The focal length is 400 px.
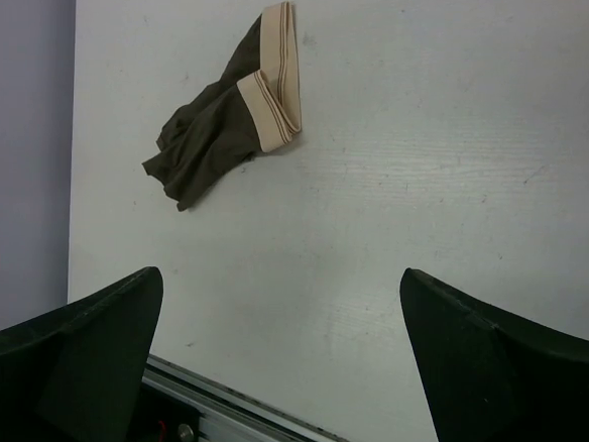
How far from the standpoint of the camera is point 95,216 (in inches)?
26.00

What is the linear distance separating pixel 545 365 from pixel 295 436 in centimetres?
47.6

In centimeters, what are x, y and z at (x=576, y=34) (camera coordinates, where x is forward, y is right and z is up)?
(32.4, 22.6, 15.0)

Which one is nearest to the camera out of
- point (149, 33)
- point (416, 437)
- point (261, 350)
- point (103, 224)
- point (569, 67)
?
point (569, 67)

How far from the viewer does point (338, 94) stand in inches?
16.90

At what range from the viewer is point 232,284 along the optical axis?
0.514 meters

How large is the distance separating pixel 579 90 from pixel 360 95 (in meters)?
0.187

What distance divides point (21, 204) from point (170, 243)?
1.124 ft

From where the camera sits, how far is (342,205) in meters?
0.432

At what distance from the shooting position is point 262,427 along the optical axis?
1.645 feet

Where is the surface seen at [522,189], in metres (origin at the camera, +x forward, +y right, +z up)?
(0.347, 0.197, 0.027)

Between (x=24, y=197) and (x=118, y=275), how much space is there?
0.249 meters

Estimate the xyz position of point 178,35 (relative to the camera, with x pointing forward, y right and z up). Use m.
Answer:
(0.545, -0.163, 0.258)

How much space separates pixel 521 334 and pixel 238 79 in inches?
17.94

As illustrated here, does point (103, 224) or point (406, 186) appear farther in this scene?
point (103, 224)

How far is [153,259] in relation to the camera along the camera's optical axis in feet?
1.932

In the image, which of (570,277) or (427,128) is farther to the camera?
(427,128)

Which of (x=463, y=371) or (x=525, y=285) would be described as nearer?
(x=463, y=371)

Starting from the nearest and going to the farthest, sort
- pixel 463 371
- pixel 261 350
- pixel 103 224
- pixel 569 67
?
pixel 463 371
pixel 569 67
pixel 261 350
pixel 103 224

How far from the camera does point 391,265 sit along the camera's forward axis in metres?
0.407

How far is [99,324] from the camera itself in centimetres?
9.6

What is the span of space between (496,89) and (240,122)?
265 mm

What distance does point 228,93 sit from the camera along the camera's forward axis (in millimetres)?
458
